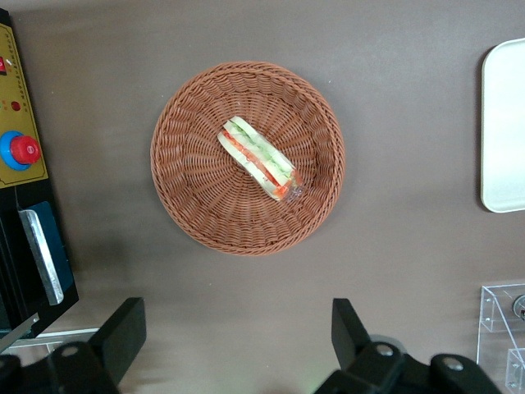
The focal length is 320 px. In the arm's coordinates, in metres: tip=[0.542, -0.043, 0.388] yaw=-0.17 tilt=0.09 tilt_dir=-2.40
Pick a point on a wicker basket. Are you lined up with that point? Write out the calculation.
Wicker basket: pixel (197, 221)
Going straight down, the gripper lands at: (265, 192)
Error right in the picture ≈ -0.116 m
Error up in the picture ≈ -0.063 m
Picture right, in the arm's axes = (cos(yaw), sin(yaw)) = (cos(-0.17), sin(-0.17)) = (0.986, -0.169)
Picture up, in the arm's axes = (-sin(yaw), cos(yaw)) = (0.169, 0.986)
Move = error right × picture right + error up × picture up = -0.116 × (0.986, -0.169) + (-0.063) × (0.169, 0.986) = (-0.125, -0.043) m
New position = tip + move = (0.542, -0.043) + (-0.125, -0.043) = (0.417, -0.086) m
Length of the move = √((-0.125)² + (-0.043)²) = 0.132 m
Lined up (within 0.02 m)? 0.132 ≥ 0.02, so no
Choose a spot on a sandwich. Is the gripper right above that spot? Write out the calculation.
Sandwich: pixel (258, 159)
Going straight down, the gripper lands at: (265, 192)
Error right in the picture ≈ -0.009 m
Error up in the picture ≈ 0.043 m
Picture right, in the arm's axes = (cos(yaw), sin(yaw)) = (cos(-0.17), sin(-0.17)) = (0.986, -0.169)
Picture up, in the arm's axes = (-sin(yaw), cos(yaw)) = (0.169, 0.986)
Move = error right × picture right + error up × picture up = -0.009 × (0.986, -0.169) + 0.043 × (0.169, 0.986) = (-0.002, 0.044) m
New position = tip + move = (0.542, -0.043) + (-0.002, 0.044) = (0.540, 0.001) m
Length of the move = √((-0.002)² + 0.044²) = 0.044 m
Lined up (within 0.02 m)? 0.044 ≥ 0.02, so no
